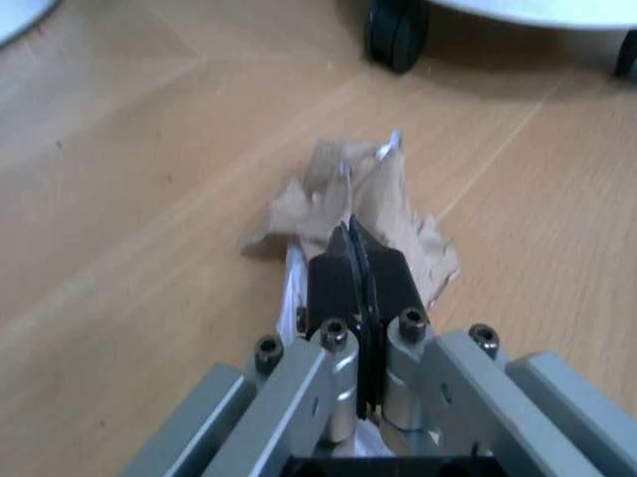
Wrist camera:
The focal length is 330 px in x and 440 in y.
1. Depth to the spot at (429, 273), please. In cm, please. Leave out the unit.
20.3
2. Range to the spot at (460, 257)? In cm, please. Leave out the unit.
22.3
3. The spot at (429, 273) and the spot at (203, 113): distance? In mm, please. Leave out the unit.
242
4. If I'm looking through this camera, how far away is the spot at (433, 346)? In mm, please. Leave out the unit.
80
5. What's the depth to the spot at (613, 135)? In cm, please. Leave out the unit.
27.8
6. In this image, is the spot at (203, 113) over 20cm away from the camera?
yes
